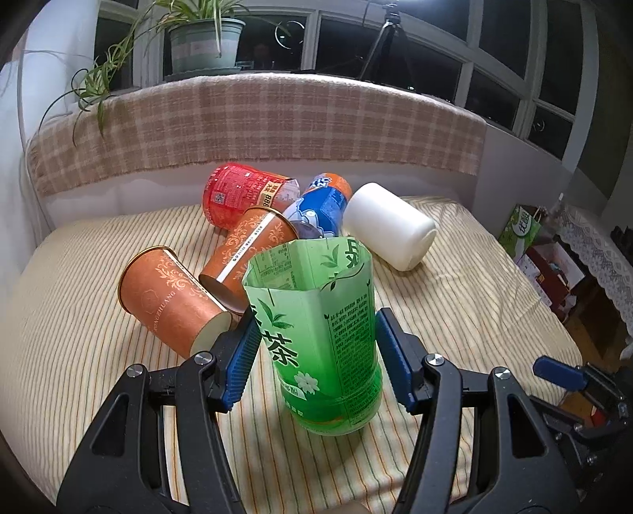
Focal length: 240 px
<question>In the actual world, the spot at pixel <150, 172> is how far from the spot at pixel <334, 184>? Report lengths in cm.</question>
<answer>29 cm</answer>
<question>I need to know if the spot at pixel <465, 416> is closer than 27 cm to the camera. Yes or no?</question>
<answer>yes</answer>
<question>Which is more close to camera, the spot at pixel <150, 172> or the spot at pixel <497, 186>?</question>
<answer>the spot at pixel <150, 172></answer>
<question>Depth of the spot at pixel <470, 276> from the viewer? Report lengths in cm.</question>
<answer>28 cm</answer>
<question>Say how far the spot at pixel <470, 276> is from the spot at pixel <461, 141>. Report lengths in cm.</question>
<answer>28 cm</answer>
